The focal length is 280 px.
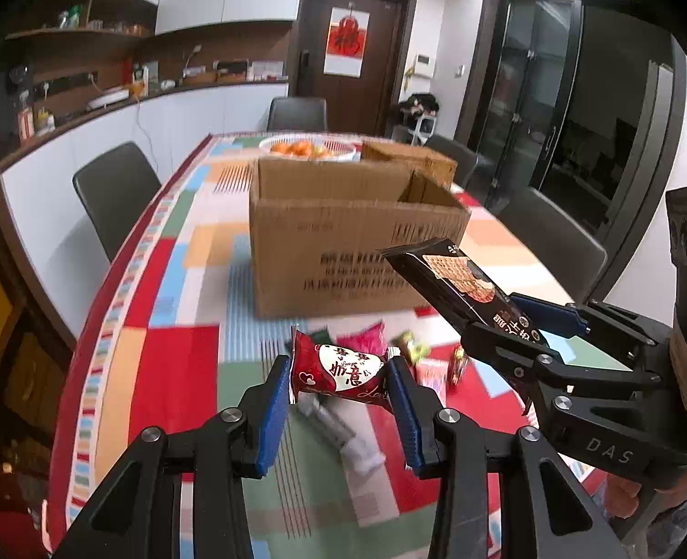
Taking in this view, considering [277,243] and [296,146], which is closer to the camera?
[277,243]

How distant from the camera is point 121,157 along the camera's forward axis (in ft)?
2.123

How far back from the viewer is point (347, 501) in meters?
0.185

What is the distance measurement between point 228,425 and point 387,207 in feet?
0.753

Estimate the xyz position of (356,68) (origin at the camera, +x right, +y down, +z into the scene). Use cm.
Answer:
(12.5, -189.7, 199.1)

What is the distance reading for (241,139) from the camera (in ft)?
3.295

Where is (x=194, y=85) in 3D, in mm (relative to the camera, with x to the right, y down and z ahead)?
(-1054, -1414, 1443)

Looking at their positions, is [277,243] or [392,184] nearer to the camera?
[277,243]

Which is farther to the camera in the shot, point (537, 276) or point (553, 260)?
point (553, 260)

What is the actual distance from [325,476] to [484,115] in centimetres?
224.6

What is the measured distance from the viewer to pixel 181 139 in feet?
5.388

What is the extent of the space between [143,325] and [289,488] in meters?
0.260

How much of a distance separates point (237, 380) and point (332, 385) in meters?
0.194

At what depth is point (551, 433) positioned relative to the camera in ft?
0.214

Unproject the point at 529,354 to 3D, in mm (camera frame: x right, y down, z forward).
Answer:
(88, 34, 107)

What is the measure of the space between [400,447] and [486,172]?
2062 millimetres

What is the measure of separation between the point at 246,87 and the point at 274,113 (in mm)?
392

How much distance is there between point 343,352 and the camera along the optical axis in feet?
0.394

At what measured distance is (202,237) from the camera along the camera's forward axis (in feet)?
1.453

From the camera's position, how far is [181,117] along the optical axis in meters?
1.535

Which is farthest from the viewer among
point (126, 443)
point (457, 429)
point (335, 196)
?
point (335, 196)

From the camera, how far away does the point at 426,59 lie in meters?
1.855

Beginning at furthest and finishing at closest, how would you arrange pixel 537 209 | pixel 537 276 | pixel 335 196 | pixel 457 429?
1. pixel 537 209
2. pixel 537 276
3. pixel 335 196
4. pixel 457 429
